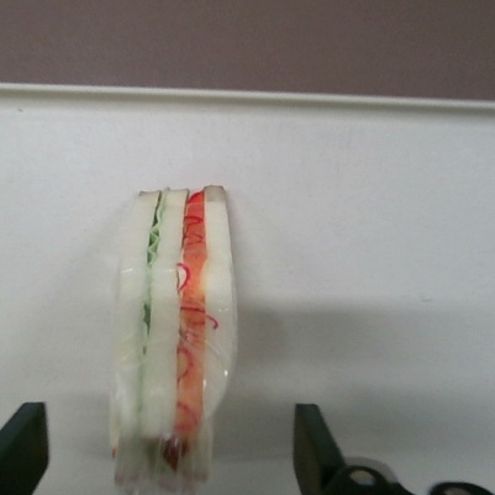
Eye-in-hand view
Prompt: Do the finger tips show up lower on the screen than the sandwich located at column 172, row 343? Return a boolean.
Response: true

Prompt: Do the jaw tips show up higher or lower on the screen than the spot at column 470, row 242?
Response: lower

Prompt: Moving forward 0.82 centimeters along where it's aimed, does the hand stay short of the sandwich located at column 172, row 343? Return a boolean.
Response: true

